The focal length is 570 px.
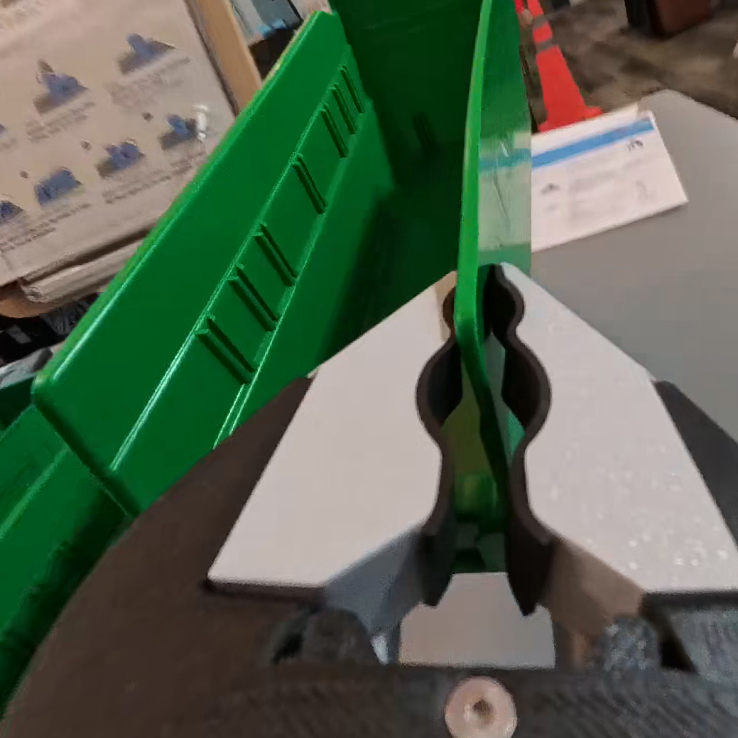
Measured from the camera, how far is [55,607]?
12.74 inches

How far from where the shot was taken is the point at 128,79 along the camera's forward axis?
53.1 centimetres

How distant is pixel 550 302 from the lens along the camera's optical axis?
10.9 cm

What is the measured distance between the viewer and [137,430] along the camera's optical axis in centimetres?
16.2

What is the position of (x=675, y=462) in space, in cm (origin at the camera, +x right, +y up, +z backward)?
(4.3, -1.3, -7.4)

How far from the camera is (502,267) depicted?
12.1cm

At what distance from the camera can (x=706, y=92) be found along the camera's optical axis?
244.6 centimetres

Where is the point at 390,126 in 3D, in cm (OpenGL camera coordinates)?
(1.5, 14.7, -33.7)

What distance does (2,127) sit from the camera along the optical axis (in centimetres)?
57.7

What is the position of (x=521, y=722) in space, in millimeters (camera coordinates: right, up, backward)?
(14, -30, -51)

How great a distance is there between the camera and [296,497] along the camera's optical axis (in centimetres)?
7.9

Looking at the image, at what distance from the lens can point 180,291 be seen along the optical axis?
183mm
